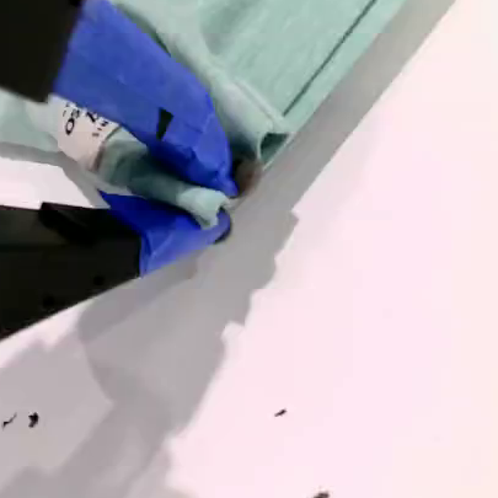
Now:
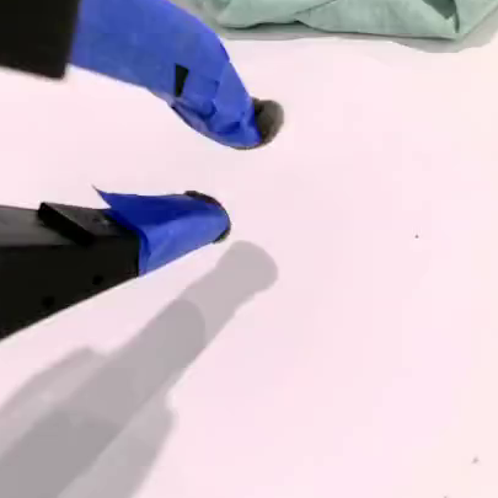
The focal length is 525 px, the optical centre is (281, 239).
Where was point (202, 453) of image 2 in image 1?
out of view
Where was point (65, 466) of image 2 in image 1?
out of view
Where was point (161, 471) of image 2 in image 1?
out of view
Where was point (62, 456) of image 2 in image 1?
out of view
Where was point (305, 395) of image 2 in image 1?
out of view
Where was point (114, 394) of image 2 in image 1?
out of view
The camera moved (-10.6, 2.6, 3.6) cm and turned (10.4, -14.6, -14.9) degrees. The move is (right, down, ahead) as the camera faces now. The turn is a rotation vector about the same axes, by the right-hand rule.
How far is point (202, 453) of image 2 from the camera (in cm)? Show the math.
Match in image 1: out of view, so can't triangulate
Depth by eye ≈ 12.6 cm
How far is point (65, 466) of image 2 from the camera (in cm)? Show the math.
Match in image 1: out of view, so can't triangulate
Depth by eye ≈ 13.5 cm
